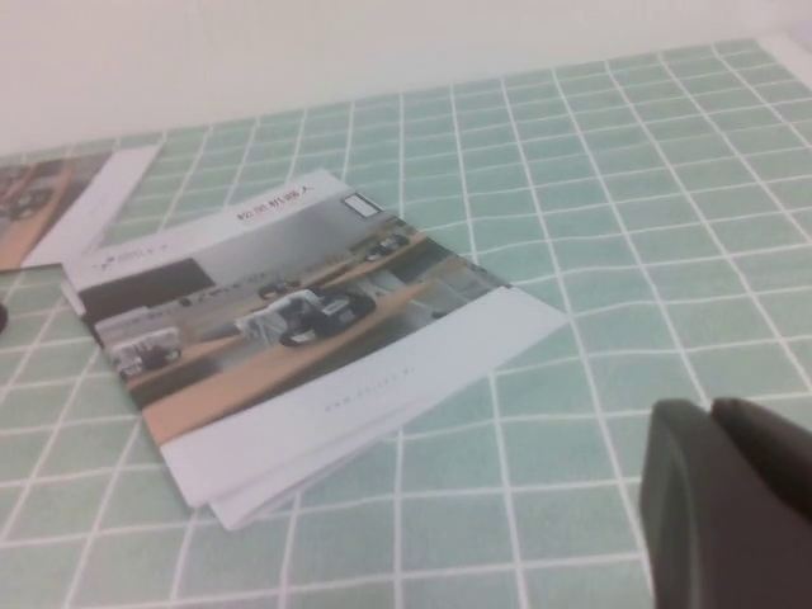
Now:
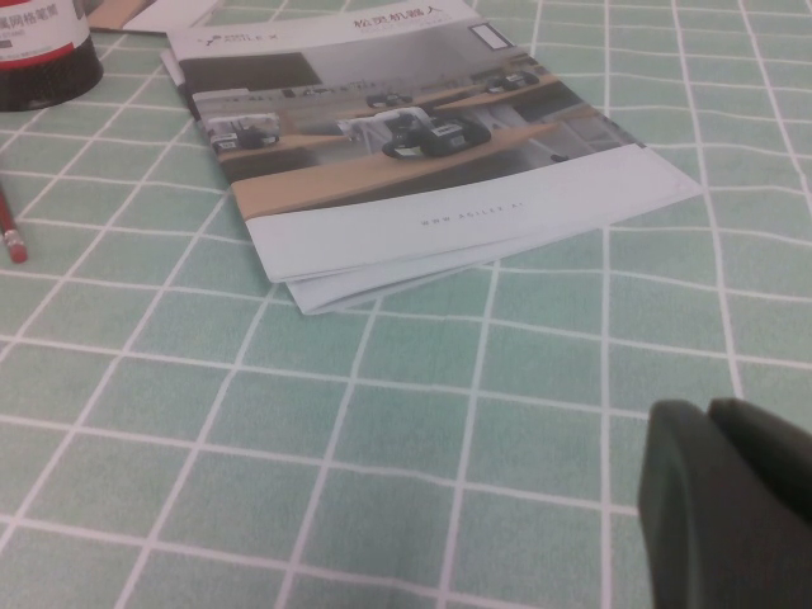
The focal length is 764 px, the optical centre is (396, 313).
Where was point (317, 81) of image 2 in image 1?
[211, 284]
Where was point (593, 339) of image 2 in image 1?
[496, 492]
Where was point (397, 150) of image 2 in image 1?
[293, 338]
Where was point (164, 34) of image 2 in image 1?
[60, 265]
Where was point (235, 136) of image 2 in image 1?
[139, 359]
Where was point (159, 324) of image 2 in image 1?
[92, 574]
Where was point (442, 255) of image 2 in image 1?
[348, 437]
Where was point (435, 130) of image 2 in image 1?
[325, 309]
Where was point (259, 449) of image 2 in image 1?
out of view
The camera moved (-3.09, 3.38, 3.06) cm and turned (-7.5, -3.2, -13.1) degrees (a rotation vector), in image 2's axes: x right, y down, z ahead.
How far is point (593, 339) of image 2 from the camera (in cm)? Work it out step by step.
In image 1: (496, 492)
Lens distortion: small
Corrected for the turn = (496, 492) rotated by (7.5, 3.2, 13.1) degrees = (505, 413)
Parallax in x = 505 - 593 = -88 px
Pixels from centre = 505 - 396 = 109 px
Depth = (focal length · move right - pixels from centre · move ahead) / parallax = (764 · (-3.09) - 109 · 3.06) / (-88) = (-2360.76 - 333.54) / (-88) = -2694.3 / (-88) = 30.6 cm
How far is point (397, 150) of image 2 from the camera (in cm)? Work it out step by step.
In image 1: (293, 338)
Lens distortion: small
Corrected for the turn = (293, 338) rotated by (7.5, 3.2, 13.1) degrees = (344, 220)
Parallax in y = 220 - 150 = 70 px
Pixels from centre = 220 - 313 = -93 px
Depth = (focal length · move down - pixels from centre · move ahead) / parallax = (764 · 3.38 - (-93) · 3.06) / 70 = (2582.32 - (-284.58)) / 70 = 2866.9 / 70 = 41.0 cm
